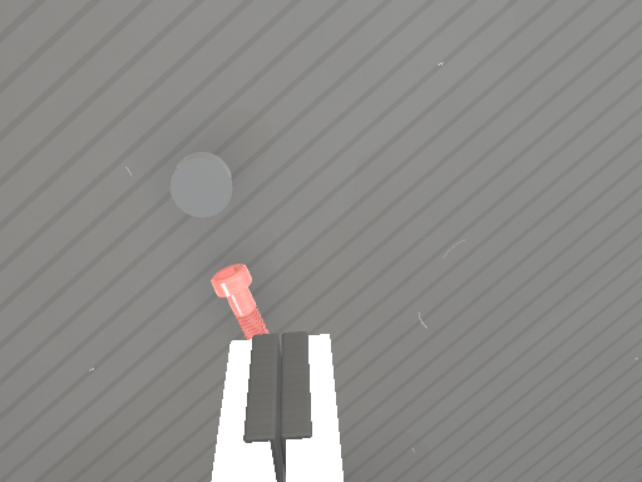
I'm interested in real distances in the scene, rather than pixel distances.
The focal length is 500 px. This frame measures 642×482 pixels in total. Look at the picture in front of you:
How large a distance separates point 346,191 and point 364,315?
1.87 inches

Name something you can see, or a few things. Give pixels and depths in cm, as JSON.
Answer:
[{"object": "bolt", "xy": [240, 298], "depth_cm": 16.2}, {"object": "cap", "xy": [201, 185], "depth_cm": 14.6}]

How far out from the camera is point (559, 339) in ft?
0.67

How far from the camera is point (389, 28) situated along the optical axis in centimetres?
15.6

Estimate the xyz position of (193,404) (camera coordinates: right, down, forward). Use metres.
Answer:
(-0.046, 0.060, 0.182)

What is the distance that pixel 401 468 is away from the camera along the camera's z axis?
21.0 cm

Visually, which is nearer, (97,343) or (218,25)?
(218,25)

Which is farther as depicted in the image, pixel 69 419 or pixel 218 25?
pixel 69 419

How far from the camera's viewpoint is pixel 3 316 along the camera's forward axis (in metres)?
0.16

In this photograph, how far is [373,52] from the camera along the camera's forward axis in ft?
0.52

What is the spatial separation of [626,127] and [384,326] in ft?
0.38

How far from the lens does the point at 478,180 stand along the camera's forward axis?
0.18 meters

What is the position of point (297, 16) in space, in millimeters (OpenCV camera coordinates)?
(-7, -67, 150)

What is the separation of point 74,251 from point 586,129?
0.18 m

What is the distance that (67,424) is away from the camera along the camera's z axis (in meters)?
0.17

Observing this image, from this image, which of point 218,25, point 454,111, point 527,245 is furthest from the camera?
point 527,245

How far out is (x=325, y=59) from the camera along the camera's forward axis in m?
0.15

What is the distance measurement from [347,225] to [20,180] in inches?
4.04
